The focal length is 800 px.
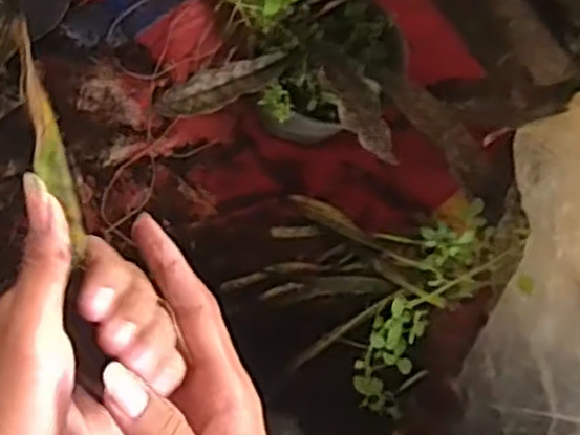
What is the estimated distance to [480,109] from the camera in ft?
2.325

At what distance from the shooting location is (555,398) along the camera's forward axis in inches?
24.32

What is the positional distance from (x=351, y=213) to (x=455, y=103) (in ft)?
0.455

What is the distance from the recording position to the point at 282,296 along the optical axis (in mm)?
714

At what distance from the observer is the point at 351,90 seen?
638mm

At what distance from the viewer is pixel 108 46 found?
0.743 m

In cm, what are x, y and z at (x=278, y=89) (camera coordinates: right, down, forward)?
(-1.3, -10.5, 65.8)

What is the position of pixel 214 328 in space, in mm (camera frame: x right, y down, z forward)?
(-33, 45, 329)

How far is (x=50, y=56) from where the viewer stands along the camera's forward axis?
0.728 metres

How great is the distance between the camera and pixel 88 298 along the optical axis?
0.987 ft

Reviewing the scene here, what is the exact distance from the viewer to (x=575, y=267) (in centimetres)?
55.9

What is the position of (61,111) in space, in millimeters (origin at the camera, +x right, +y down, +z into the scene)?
(-216, -99, 721)

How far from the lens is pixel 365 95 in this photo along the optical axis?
2.069 ft

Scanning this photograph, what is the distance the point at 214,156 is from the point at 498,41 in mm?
322

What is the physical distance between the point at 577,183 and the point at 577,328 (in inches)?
4.05

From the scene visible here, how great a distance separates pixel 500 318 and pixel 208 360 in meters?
0.397
